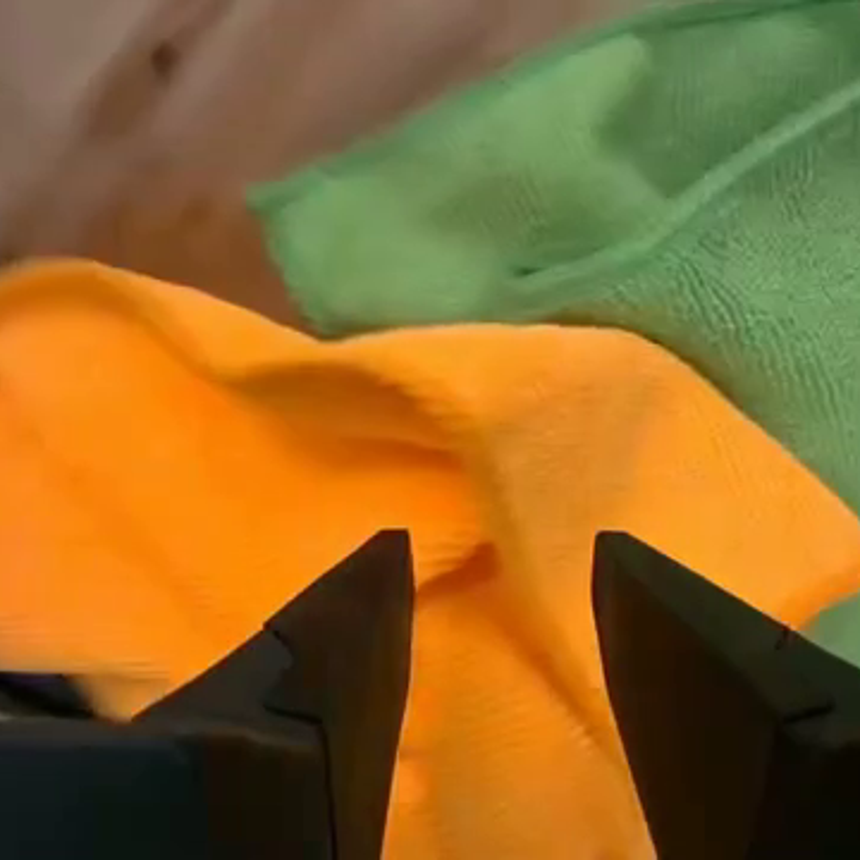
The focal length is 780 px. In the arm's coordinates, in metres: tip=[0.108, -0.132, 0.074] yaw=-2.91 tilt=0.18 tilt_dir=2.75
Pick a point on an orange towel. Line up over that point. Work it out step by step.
Orange towel: pixel (345, 505)
Where the gripper would land: (427, 345)
Gap right in the image ≈ -0.023 m
Gap up in the image ≈ -0.016 m
Image right, in the arm's axes = (cos(yaw), sin(yaw)) = (cos(-2.91), sin(-2.91)) = (-0.973, -0.230)
Image up, in the arm's axes = (-sin(yaw), cos(yaw)) = (0.230, -0.973)
Move = gap right × image right + gap up × image up = -0.023 × (-0.973, -0.230) + (-0.016) × (0.230, -0.973) = (0.019, 0.021) m
New position = tip + move = (0.108, -0.132) + (0.019, 0.021) = (0.127, -0.111) m
Length of the move = √(0.019² + 0.021²) = 0.028 m
Lined up already (within 0.02 m)? 0.028 ≥ 0.02, so no
